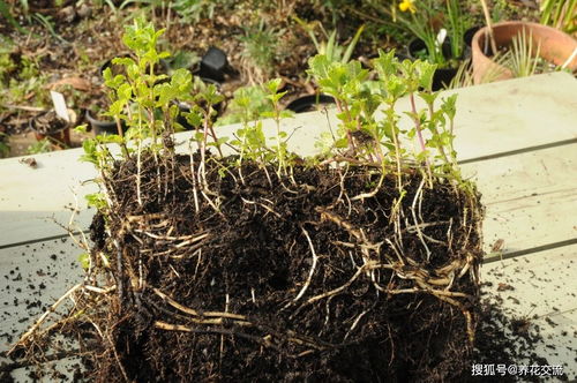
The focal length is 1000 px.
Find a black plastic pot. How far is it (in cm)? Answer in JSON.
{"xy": [309, 103], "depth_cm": 126.0}
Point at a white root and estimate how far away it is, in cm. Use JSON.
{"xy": [416, 222], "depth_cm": 61.7}
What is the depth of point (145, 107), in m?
0.643
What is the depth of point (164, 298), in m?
0.593
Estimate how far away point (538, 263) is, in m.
0.779
